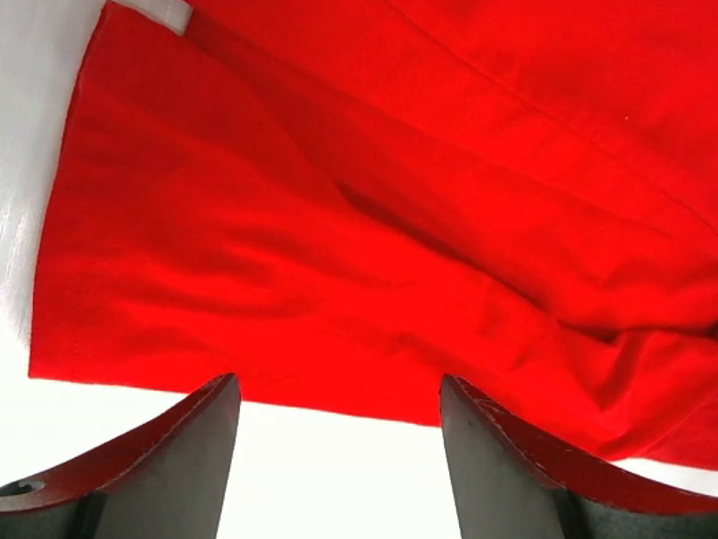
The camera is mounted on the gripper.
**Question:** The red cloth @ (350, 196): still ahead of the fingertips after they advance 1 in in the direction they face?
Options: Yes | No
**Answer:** Yes

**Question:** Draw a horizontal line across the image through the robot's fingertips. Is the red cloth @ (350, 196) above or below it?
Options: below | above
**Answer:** above

